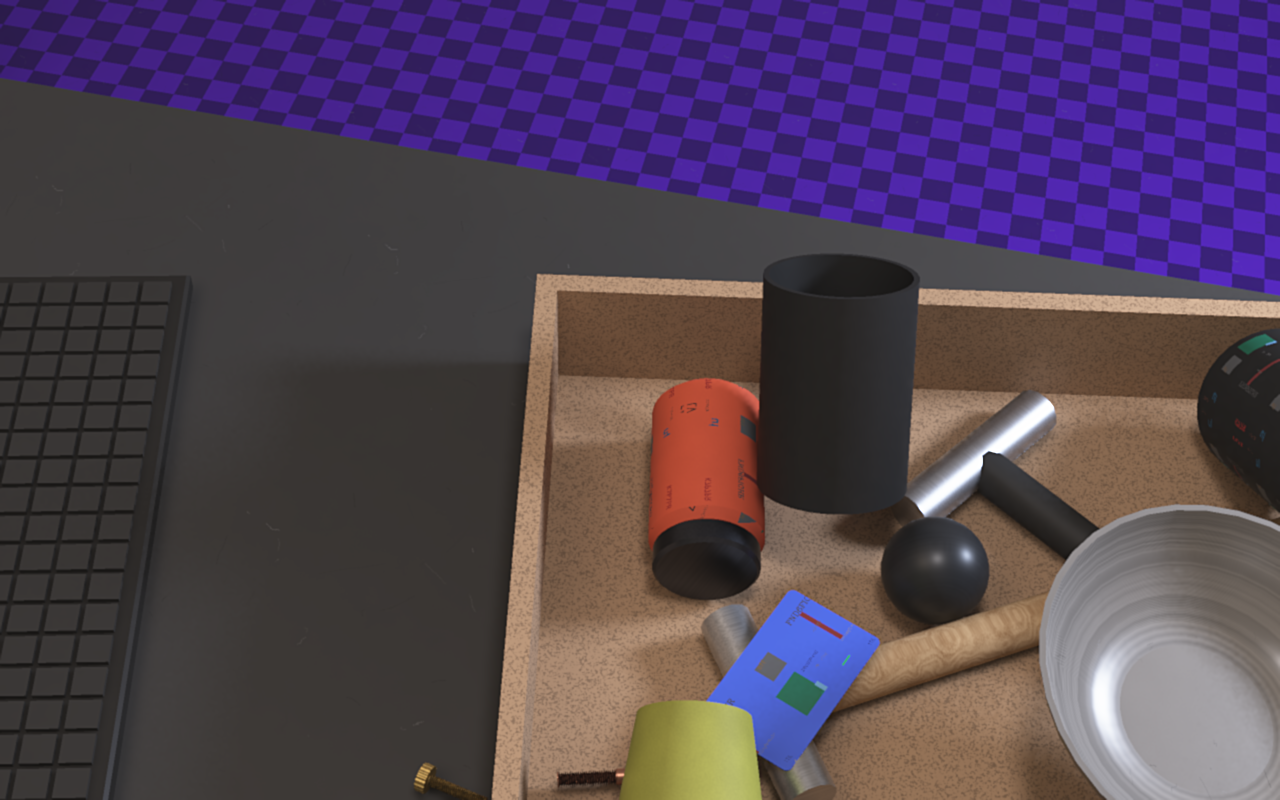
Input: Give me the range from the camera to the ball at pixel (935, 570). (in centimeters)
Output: 96.7 centimeters
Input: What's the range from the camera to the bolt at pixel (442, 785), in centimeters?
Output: 93.5 centimeters
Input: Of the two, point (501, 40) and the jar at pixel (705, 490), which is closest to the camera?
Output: The jar at pixel (705, 490)
